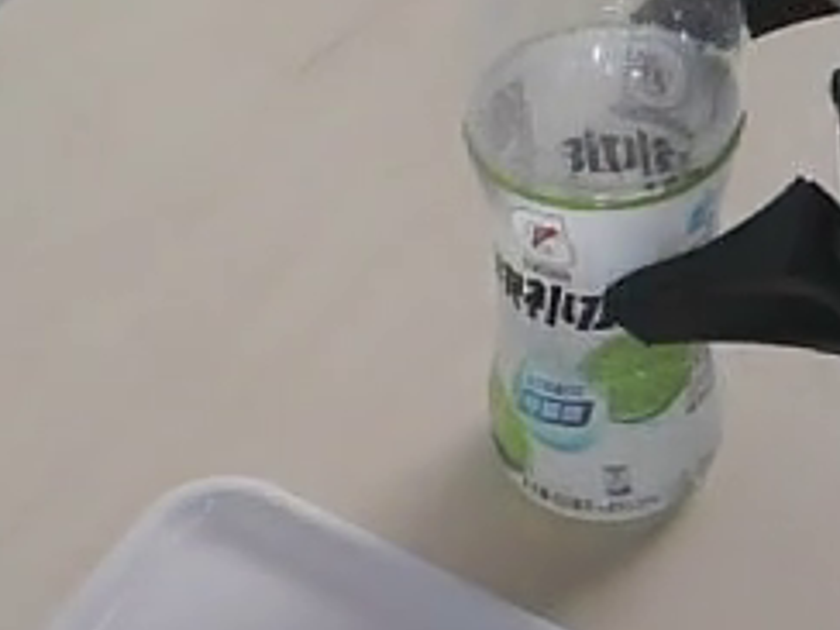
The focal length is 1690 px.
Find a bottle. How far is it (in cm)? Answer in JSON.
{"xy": [607, 101], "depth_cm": 39.0}
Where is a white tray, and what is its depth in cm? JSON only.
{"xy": [239, 600], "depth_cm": 51.7}
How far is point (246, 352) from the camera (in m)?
0.581
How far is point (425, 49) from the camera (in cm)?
66.6
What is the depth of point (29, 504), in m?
0.551
